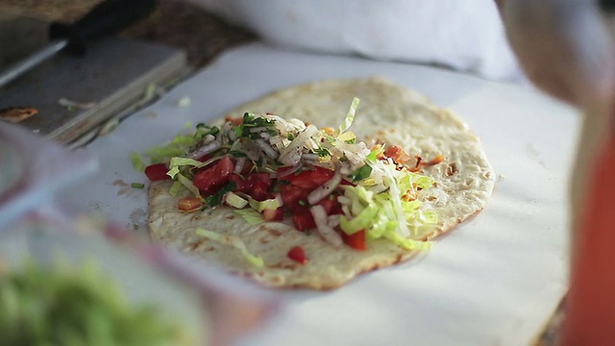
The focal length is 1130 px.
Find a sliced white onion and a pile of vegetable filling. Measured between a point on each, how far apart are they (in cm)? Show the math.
Sliced white onion: at (325, 227), depth ≈ 82.3 cm
Pile of vegetable filling: at (299, 180), depth ≈ 84.7 cm
Difference across the image ≈ 3.9 cm
Depth difference = 84.7 - 82.3 = 2.4 cm
Distance = √(difference across the image² + depth difference²) = √(3.9² + 2.4²) = 4.6 cm
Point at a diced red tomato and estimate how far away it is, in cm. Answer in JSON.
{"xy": [310, 178], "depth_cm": 84.5}
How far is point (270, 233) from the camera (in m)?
0.83
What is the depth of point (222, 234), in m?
0.84
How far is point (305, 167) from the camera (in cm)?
85.6
